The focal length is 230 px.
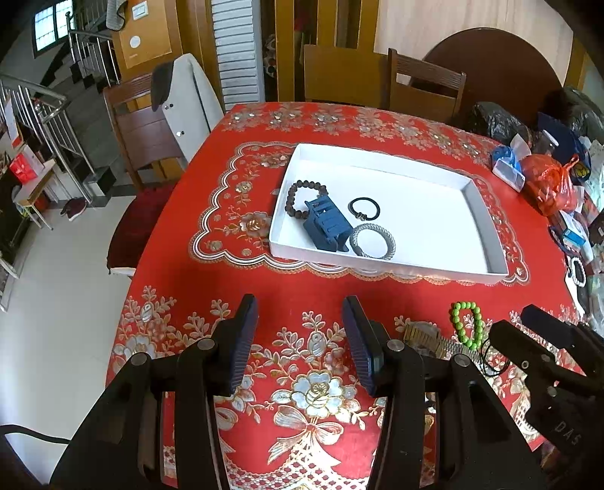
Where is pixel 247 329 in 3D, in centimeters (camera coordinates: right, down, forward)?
(-2.2, 3.6, 9.6)

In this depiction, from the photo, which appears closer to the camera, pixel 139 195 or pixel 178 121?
pixel 178 121

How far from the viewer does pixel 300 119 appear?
48.7 centimetres

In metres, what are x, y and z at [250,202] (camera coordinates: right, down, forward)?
(-0.071, -0.063, 0.330)

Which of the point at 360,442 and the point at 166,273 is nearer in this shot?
the point at 360,442

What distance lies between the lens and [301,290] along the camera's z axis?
256mm

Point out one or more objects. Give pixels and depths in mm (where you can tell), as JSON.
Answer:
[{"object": "pale coat", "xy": [189, 102], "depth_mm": 642}, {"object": "black hair tie", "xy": [363, 209]}, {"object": "brown bead bracelet", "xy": [304, 198]}, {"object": "white tray", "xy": [378, 264], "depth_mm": 248}, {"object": "grey braided ring", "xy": [372, 245]}]

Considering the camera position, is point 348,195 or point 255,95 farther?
point 255,95

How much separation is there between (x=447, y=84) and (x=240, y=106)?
34.56 inches

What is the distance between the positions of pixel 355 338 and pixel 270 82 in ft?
4.22

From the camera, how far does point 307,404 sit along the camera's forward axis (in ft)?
0.61

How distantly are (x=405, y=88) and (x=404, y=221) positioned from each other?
2.577ft

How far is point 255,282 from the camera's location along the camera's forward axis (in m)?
0.26

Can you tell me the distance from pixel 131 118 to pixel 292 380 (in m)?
0.99

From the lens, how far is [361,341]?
3.22 inches

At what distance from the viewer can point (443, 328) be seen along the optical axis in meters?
0.23

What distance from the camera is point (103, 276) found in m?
1.06

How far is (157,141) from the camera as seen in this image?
724mm
